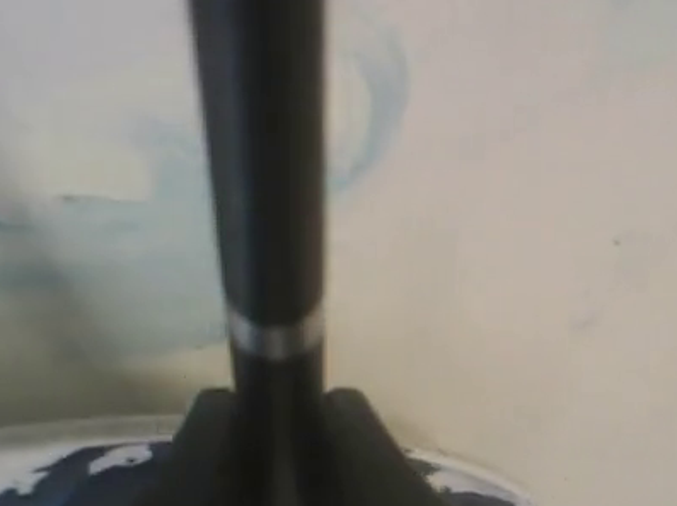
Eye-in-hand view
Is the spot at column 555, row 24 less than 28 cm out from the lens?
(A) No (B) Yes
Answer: (B)
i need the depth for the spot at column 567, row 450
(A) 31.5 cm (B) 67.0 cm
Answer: (A)
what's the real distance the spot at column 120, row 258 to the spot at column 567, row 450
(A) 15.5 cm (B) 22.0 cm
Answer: (B)
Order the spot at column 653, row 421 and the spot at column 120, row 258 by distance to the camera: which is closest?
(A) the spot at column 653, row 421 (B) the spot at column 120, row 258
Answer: (B)
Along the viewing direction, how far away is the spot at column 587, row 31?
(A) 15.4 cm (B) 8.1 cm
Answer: (A)
